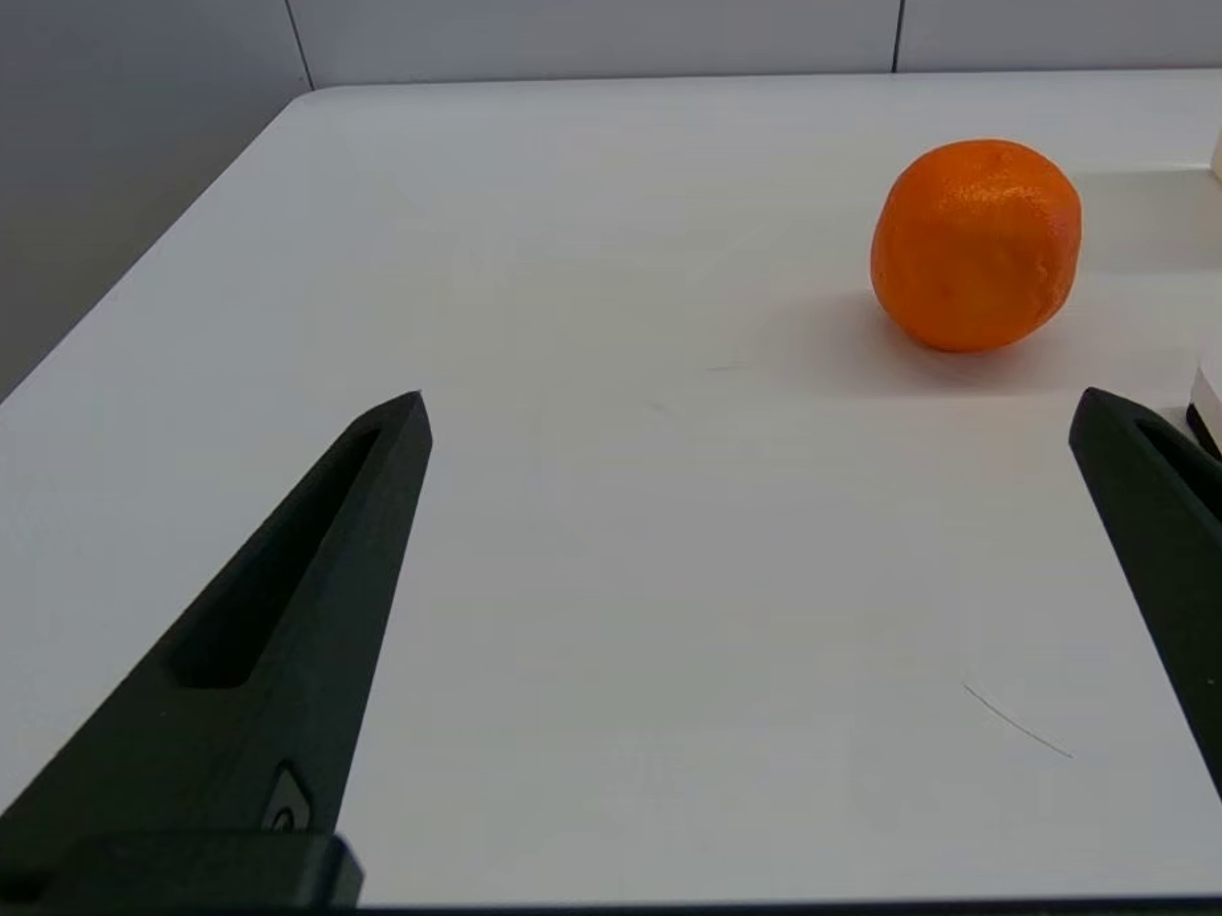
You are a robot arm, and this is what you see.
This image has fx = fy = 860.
### Rotate the picture 90 degrees clockwise: which edge, top or bottom, is the orange at pixel (977, 244) now closer to?
bottom

### If I poke the orange at pixel (977, 244) on its left side, will it slide toward the centre of the photo?
no

